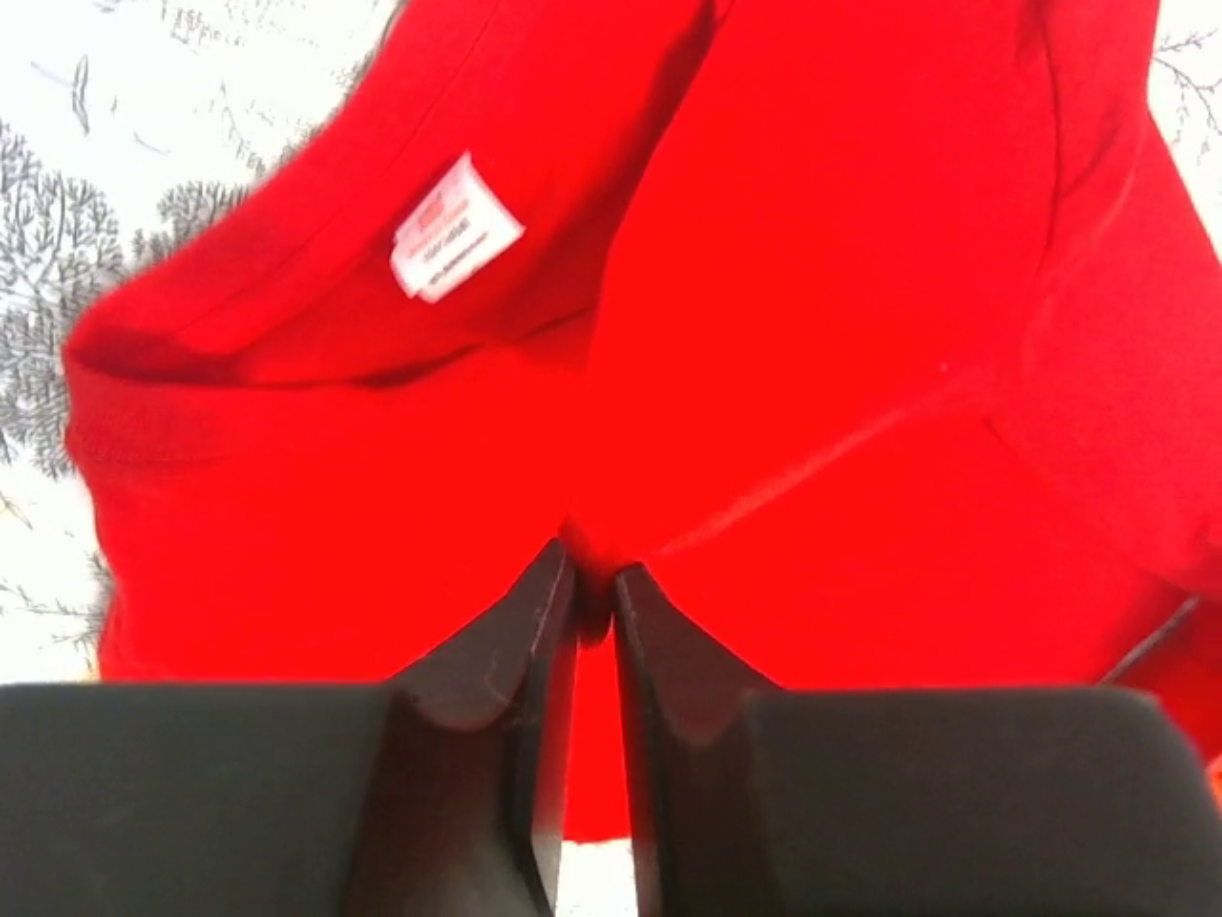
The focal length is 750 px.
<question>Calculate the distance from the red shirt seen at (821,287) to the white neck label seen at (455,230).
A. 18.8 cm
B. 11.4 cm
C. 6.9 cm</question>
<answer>B</answer>
